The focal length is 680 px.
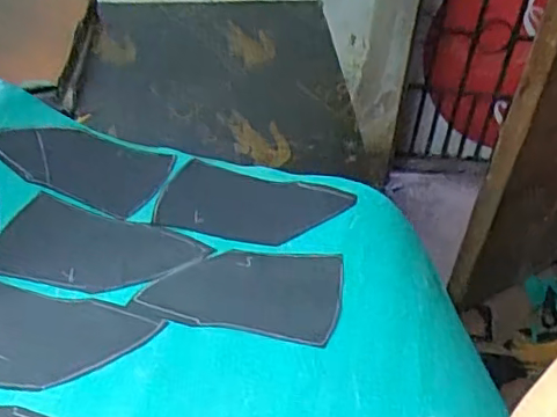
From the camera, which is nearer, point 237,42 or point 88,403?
point 88,403

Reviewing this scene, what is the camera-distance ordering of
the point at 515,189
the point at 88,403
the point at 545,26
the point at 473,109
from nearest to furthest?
the point at 88,403, the point at 545,26, the point at 515,189, the point at 473,109

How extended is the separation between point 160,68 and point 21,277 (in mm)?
370

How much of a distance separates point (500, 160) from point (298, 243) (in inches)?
27.46

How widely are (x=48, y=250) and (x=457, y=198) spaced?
1.334 m

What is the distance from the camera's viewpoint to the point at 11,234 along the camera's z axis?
0.597m

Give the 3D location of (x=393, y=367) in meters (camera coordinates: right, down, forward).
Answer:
(0.085, 0.117, 0.494)

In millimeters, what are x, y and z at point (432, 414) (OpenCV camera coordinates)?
(107, 142, 463)

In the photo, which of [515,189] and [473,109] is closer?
[515,189]

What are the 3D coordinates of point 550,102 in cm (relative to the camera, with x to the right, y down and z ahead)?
(46.3, -18.0, 114.3)

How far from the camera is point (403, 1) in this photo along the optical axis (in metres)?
1.272

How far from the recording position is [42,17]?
0.820 m

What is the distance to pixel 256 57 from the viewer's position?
84.0 cm

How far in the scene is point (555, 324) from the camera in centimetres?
139.2

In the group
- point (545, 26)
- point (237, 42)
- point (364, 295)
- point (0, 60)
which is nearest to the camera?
point (364, 295)

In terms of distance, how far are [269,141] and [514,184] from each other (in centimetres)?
71.8

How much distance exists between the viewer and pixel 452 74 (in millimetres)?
1700

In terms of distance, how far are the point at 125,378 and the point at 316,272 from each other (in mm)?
172

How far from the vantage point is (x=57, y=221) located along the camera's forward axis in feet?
2.011

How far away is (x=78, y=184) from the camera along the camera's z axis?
0.645m

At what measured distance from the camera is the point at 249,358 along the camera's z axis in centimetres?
49.8

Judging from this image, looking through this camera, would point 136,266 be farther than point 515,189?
No

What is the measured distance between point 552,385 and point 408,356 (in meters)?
0.217
